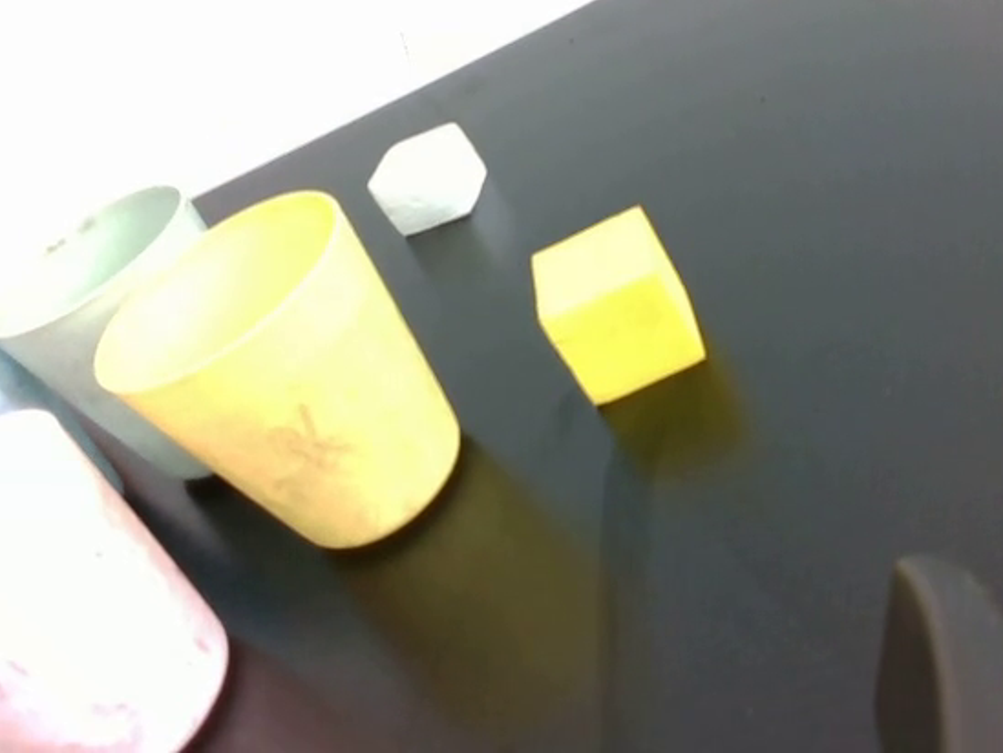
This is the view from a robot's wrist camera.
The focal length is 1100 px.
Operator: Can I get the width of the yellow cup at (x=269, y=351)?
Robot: About 68 millimeters
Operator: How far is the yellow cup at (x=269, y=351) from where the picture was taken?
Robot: About 286 millimeters
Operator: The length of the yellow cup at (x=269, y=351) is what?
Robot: About 110 millimeters
